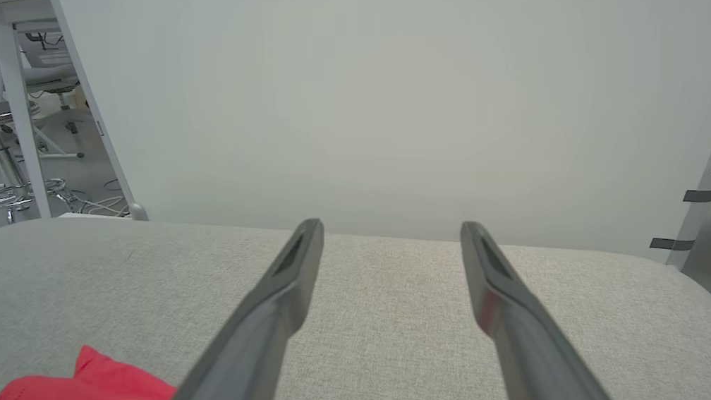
Prompt: Is the spot at pixel (46, 135) further back in the scene than the metal-legged desk at (12, 80)?
Response: Yes.

Prompt: For this image, determine the depth of the spot at pixel (378, 21). Answer in a sentence.
Response: The spot at pixel (378, 21) appears at a camera distance of 54.0 cm.

Prompt: camera to the spot at pixel (278, 16) distance pls
Answer in a sentence.
Response: The camera sees the spot at pixel (278, 16) at a depth of 58.9 cm.

Prompt: When you look at this photo, can you tell me which of the two, the spot at pixel (78, 134) or the spot at pixel (599, 15), is positioned farther away from the camera that took it? Answer in a sentence.
Response: Of the pair the spot at pixel (78, 134) and the spot at pixel (599, 15), the one farther out is the spot at pixel (78, 134).

Prompt: Depth of the spot at pixel (432, 48) from the viewer? Answer in a sentence.
Response: From the lens, the spot at pixel (432, 48) is about 53.3 cm away.

Prompt: Report the point-to-point distance between the spot at pixel (78, 134) and the metal-legged desk at (12, 80). Answer in a sentence.
Response: A straight line from the spot at pixel (78, 134) to the metal-legged desk at (12, 80) would be 172.0 cm long.

